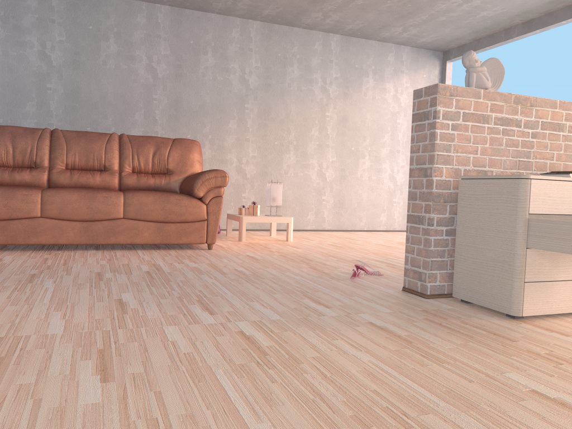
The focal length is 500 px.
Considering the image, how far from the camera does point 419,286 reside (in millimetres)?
2512

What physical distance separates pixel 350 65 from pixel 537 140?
3959 mm

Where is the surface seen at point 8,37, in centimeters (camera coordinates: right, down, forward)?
(-274, -175, 490)

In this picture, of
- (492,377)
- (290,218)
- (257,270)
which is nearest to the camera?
(492,377)

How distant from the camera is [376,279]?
294cm

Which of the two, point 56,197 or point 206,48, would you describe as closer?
point 56,197

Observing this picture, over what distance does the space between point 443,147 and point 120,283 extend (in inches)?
69.2

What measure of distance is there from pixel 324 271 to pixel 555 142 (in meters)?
1.51

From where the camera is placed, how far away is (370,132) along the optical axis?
21.1 feet

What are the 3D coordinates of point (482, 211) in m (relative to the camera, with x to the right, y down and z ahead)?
(0.90, -0.01, 2.26)

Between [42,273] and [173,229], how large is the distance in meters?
1.25

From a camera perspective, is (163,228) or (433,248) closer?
(433,248)

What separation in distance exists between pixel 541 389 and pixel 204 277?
72.7 inches

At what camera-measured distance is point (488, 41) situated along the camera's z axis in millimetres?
6000

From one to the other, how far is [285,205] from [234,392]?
16.0 ft

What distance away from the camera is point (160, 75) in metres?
5.44

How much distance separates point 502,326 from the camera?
1.98 m

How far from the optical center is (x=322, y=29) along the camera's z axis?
601cm

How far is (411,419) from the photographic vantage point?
1130 millimetres

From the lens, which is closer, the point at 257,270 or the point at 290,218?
the point at 257,270

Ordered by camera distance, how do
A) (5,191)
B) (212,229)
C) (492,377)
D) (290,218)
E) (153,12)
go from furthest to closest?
1. (153,12)
2. (290,218)
3. (212,229)
4. (5,191)
5. (492,377)

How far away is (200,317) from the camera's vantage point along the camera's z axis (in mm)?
1947

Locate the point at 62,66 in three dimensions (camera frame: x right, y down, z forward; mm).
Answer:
(-2293, -1518, 5090)
